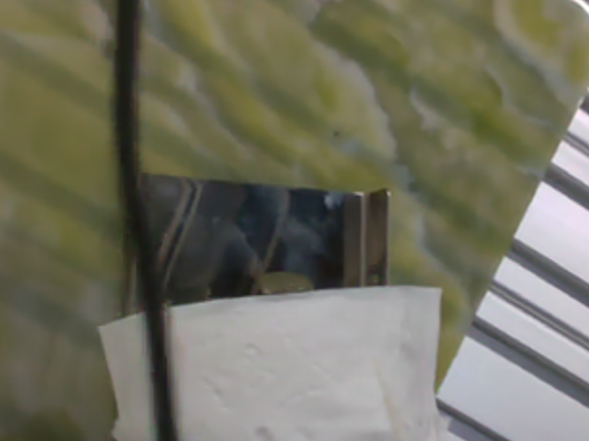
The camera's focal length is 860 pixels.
point [89, 240] camera depth - 33.0 centimetres
point [526, 344] depth value - 38.1 centimetres
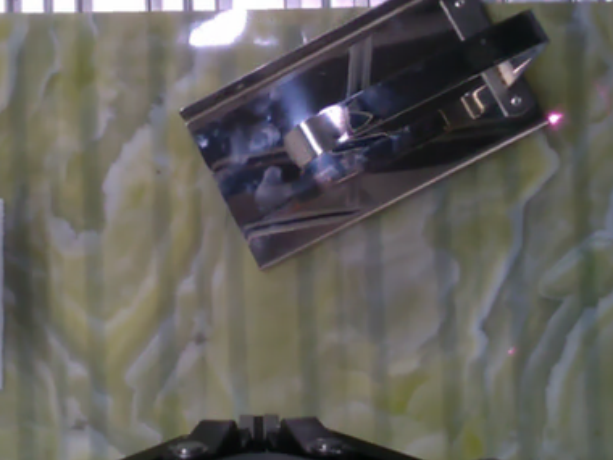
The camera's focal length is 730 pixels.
point [120, 410] camera depth - 40.4 centimetres
point [589, 29] depth value - 42.7 centimetres
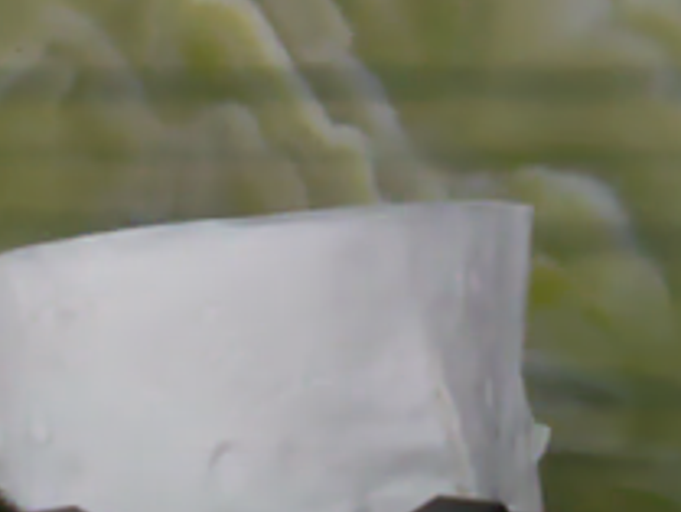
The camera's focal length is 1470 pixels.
point [21, 233] camera depth - 40.3 centimetres
point [333, 119] depth value - 38.6 centimetres
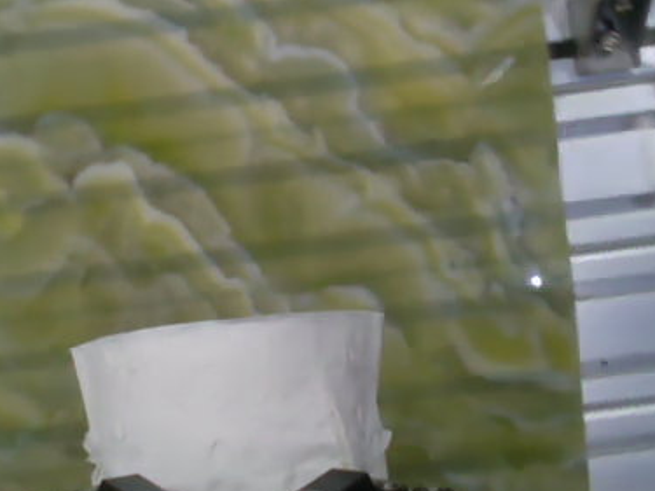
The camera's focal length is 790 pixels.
point [58, 77] camera depth - 38.3 centimetres
point [570, 116] depth value - 40.5 centimetres
